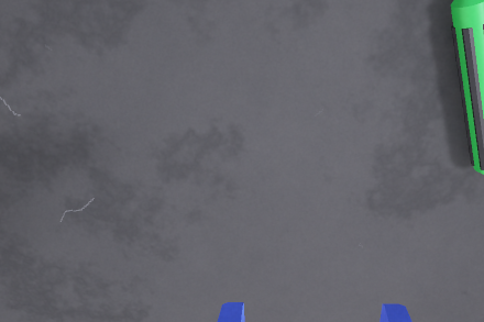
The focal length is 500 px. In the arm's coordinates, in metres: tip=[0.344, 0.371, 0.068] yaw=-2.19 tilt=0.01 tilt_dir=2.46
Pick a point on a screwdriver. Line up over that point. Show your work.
Screwdriver: at (481, 73)
Going straight down, the gripper lands at: (298, 80)
Error right in the image ≈ 0.063 m
Error up in the image ≈ 0.008 m
Image right, in the arm's axes = (cos(yaw), sin(yaw)) = (cos(-2.19), sin(-2.19)) = (-0.580, -0.814)
Image up, in the arm's axes = (-sin(yaw), cos(yaw)) = (0.814, -0.580)
Move = error right × image right + error up × image up = 0.063 × (-0.580, -0.814) + 0.008 × (0.814, -0.580) = (-0.030, -0.056) m
Target = tip + move = (0.344, 0.371) + (-0.030, -0.056) = (0.314, 0.315) m
Distance to move = √((-0.030)² + (-0.056)²) = 0.064 m
Lined up to begin with (within 0.02 m)? 0.064 ≥ 0.02, so no
